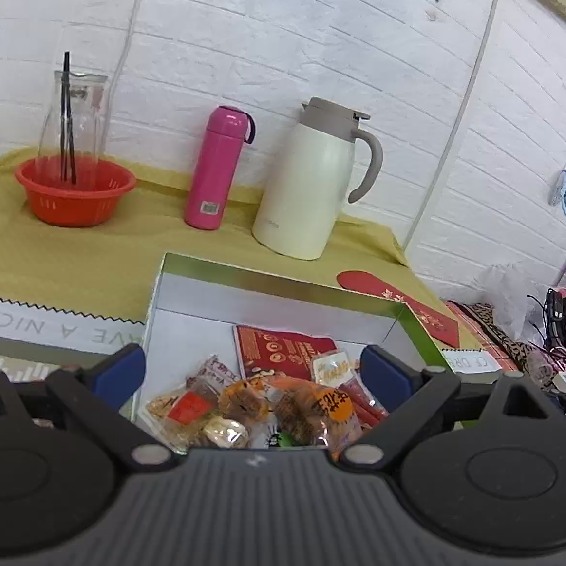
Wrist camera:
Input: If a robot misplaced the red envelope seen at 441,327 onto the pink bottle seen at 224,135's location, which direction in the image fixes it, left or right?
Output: Right.
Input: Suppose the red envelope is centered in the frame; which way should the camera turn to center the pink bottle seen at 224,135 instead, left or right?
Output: Left.
